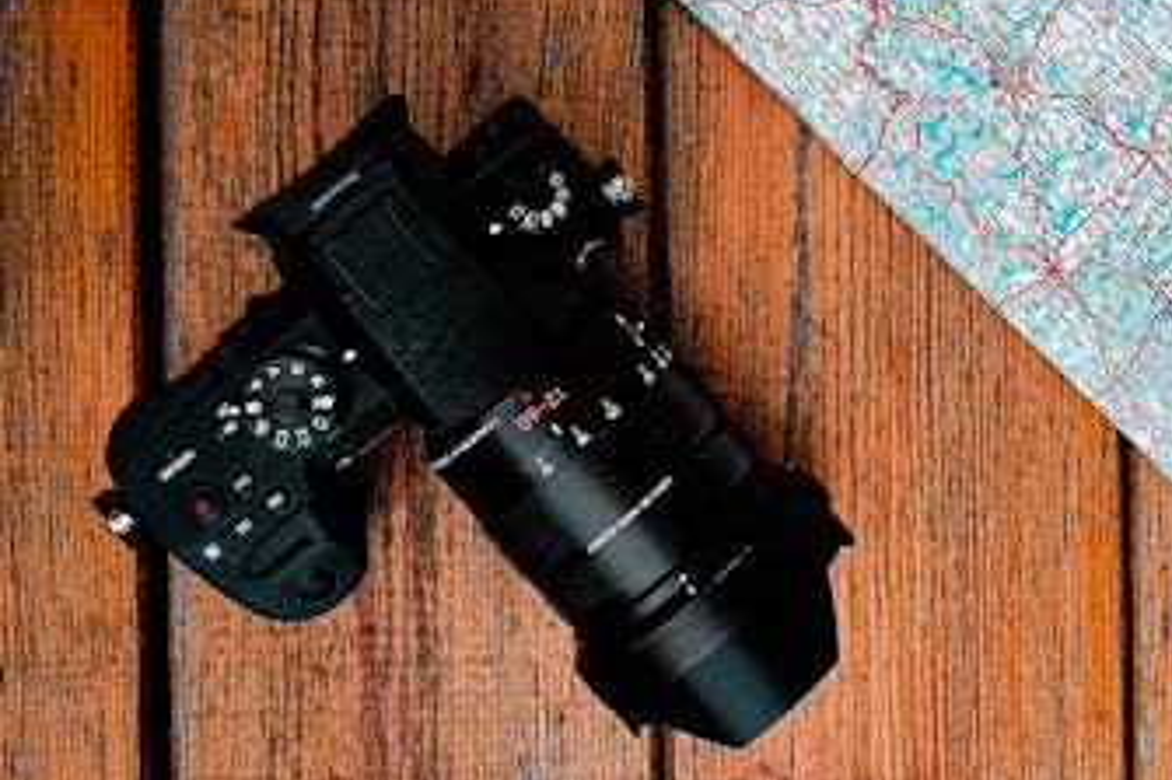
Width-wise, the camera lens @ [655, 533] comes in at 67 mm.
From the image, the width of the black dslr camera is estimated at 138 mm.
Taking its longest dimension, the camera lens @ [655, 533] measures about 111 mm.
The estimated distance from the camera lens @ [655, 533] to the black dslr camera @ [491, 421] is 54 mm.
